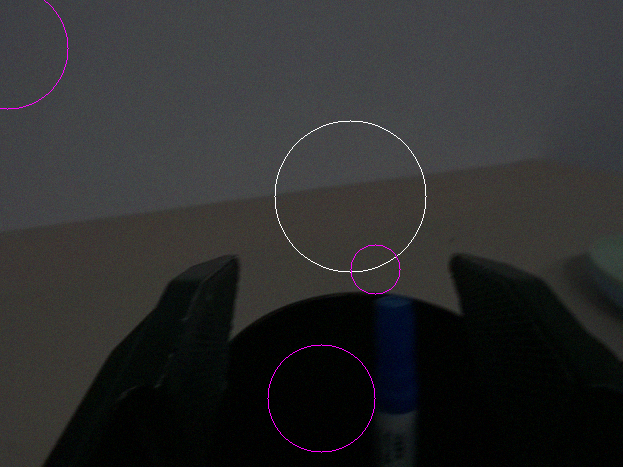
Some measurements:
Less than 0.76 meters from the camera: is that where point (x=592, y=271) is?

Yes.

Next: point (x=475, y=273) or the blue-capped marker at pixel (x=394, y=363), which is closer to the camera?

Point (x=475, y=273).

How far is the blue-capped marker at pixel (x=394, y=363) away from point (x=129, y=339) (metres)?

0.104 meters.

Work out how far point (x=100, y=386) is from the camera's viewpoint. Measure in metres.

0.060 meters.

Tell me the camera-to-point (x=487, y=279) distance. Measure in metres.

0.082 meters.

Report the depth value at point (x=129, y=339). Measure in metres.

0.064 meters.

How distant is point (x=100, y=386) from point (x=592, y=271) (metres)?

0.372 meters.

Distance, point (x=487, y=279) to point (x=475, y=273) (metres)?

0.006 meters.

